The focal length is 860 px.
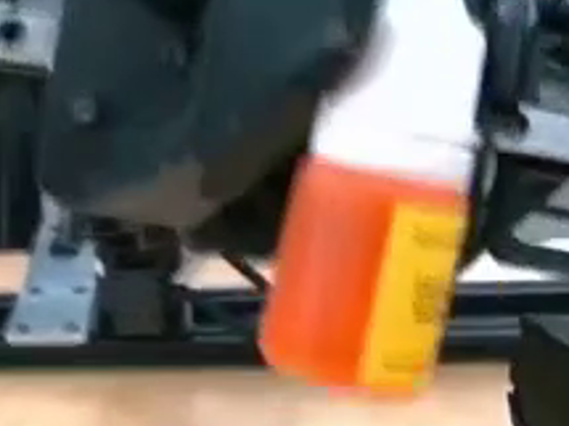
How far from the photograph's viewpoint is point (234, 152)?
116mm

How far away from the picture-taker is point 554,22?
0.610 ft

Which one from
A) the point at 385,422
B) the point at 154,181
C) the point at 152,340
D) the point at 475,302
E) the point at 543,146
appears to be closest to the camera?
the point at 154,181

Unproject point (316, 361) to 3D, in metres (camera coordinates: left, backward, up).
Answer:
(-0.003, -0.088, -0.015)

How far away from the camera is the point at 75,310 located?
52.5cm

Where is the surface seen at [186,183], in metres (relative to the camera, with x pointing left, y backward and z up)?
(0.015, -0.127, 0.004)

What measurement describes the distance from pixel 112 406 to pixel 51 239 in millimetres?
196

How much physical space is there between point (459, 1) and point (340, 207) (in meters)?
0.025

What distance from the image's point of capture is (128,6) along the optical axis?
138 mm

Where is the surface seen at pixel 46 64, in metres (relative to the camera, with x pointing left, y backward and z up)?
(0.043, -0.150, 0.027)

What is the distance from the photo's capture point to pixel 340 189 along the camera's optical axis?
0.088 m

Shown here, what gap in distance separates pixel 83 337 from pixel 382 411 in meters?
0.174

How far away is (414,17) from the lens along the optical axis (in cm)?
9.1

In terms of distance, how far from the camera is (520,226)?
184mm

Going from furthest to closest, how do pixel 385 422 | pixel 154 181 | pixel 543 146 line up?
1. pixel 385 422
2. pixel 543 146
3. pixel 154 181

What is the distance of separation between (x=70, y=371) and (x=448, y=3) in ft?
1.473

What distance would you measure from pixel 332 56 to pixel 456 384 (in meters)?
0.440

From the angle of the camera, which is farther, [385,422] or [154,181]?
[385,422]

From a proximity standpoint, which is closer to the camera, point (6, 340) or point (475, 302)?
point (6, 340)

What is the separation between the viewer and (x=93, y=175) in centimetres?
14.0

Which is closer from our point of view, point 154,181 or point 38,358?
point 154,181

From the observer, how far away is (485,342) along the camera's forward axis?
530mm
